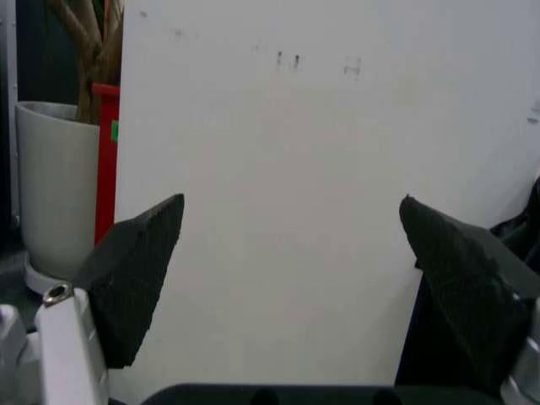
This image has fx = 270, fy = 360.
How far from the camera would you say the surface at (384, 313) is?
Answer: From where the picture was taken, the surface at (384, 313) is about 19.6 inches away.
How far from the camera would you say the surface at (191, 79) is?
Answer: From where the picture was taken, the surface at (191, 79) is about 19.7 inches away.
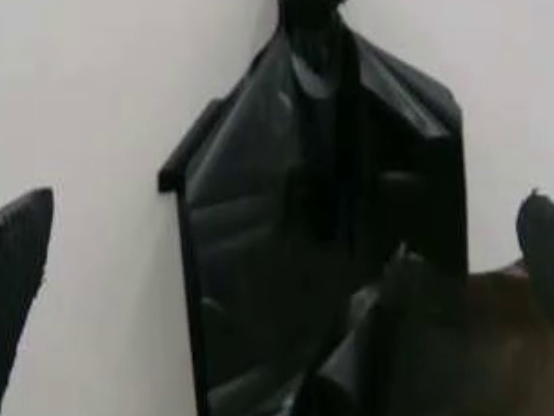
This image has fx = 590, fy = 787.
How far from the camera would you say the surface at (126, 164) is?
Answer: From where the picture was taken, the surface at (126, 164) is about 21.2 inches away.
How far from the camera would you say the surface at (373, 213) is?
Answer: From where the picture was taken, the surface at (373, 213) is about 23.1 inches away.
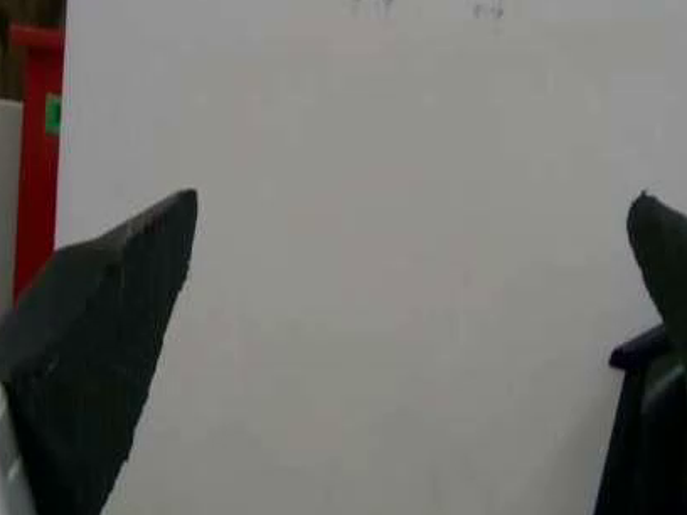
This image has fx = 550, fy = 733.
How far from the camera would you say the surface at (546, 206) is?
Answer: From where the picture was taken, the surface at (546, 206) is about 19.9 inches away.
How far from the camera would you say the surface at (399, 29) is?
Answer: From where the picture was taken, the surface at (399, 29) is about 19.8 inches away.
